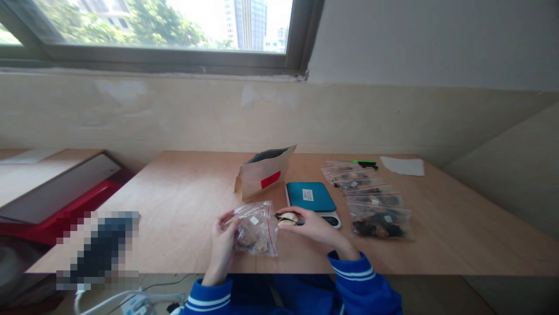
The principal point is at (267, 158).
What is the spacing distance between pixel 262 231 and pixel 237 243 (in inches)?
2.54

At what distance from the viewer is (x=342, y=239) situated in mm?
255

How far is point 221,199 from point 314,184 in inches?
12.14

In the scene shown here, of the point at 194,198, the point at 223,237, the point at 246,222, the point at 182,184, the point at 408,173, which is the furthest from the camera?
the point at 408,173

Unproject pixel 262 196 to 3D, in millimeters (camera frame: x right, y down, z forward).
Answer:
(-15, 165, 454)

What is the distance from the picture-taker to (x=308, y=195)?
1.410 feet

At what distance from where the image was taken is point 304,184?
0.47m

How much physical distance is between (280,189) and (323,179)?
177mm

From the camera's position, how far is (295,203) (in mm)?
405

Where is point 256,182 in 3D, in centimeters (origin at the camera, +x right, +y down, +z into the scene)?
(-2.5, 7.9, 34.9)

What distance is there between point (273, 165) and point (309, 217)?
0.534 feet

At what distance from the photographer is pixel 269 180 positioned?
0.38 m

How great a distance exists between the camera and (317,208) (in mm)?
391

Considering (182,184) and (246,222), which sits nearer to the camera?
(246,222)

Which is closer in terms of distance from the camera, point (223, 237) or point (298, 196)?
point (223, 237)

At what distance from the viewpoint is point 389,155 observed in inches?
25.71

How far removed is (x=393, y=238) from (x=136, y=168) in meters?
1.09

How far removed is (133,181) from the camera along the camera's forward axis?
484mm

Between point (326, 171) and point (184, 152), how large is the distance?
626mm

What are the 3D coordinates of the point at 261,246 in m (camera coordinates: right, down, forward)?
(-0.011, 0.266, 0.319)

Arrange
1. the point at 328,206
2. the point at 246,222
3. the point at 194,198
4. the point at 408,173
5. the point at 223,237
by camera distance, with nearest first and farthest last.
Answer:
1. the point at 223,237
2. the point at 246,222
3. the point at 328,206
4. the point at 194,198
5. the point at 408,173

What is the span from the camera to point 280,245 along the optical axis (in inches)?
13.46
